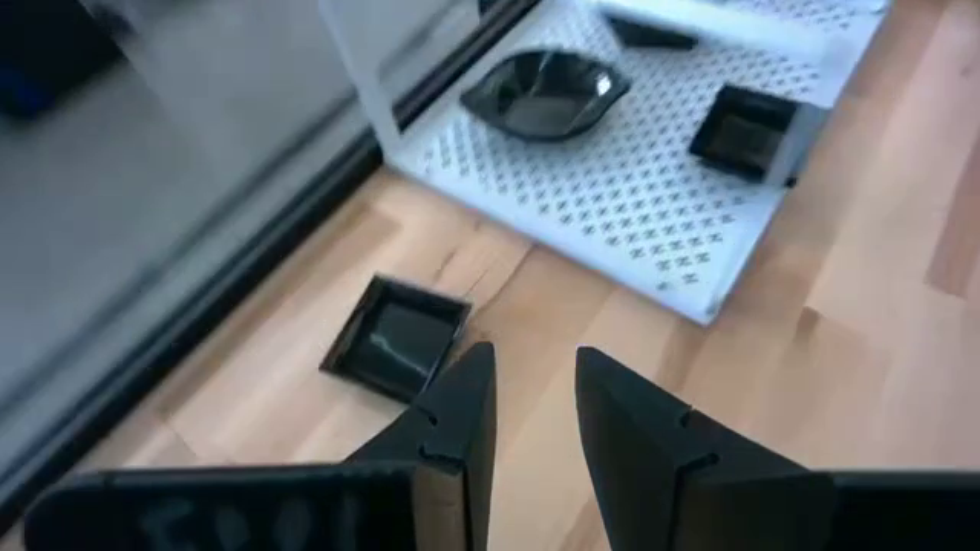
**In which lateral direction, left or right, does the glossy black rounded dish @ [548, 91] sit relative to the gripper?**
right

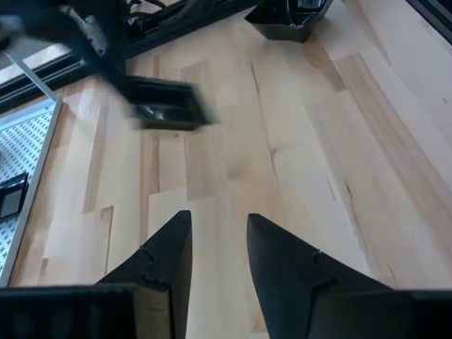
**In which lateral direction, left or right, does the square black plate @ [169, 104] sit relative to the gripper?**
left

